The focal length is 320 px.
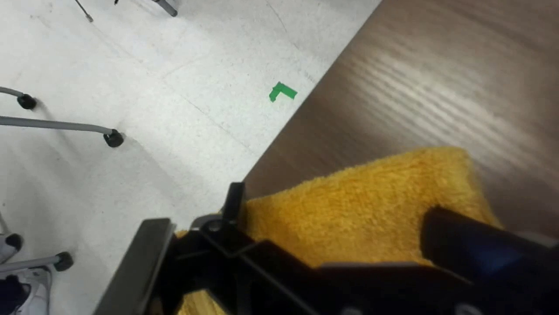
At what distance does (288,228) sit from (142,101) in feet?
3.486

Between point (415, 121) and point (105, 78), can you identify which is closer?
point (415, 121)

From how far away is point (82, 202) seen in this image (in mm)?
1108

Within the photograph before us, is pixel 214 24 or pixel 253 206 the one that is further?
pixel 214 24

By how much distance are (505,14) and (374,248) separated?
124mm

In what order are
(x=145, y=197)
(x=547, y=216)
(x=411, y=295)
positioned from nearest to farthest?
(x=411, y=295)
(x=547, y=216)
(x=145, y=197)

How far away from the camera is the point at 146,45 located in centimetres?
109.7

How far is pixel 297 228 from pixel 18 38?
1.673 m

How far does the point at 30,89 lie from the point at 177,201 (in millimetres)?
809

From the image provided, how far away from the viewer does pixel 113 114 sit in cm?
110.3

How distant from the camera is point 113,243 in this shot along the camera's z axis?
1.049 meters

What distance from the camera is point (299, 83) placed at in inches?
36.27

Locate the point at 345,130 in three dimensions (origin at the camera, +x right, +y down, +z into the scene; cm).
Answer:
(3.3, -1.4, 15.9)

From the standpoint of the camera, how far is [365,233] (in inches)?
5.30

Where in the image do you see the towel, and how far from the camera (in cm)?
(362,210), 13.5 cm

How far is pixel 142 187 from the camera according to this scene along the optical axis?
1.035 metres

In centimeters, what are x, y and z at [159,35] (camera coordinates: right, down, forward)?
(-40.6, -41.5, 108.6)

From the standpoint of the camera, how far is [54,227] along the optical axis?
1.136 meters
